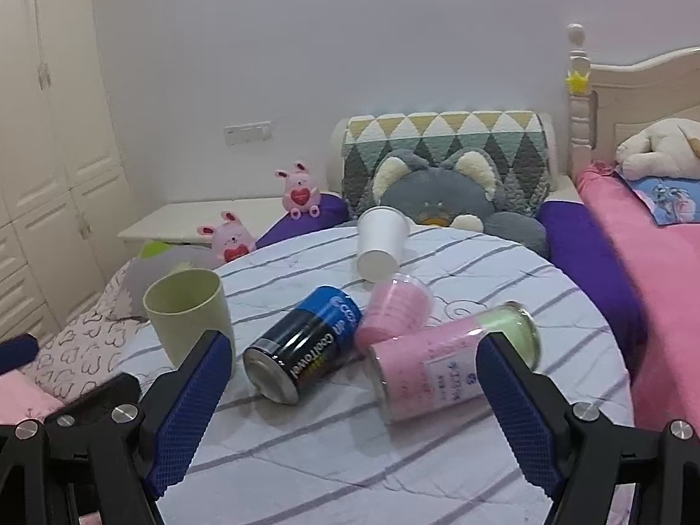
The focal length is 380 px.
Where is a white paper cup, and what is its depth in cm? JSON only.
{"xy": [383, 226], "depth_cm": 48.6}
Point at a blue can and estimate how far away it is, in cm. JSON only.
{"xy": [295, 353], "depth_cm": 29.9}
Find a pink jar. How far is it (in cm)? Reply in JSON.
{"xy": [400, 304], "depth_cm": 33.8}
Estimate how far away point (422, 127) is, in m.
1.17
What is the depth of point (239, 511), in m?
0.21
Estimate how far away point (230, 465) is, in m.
0.25
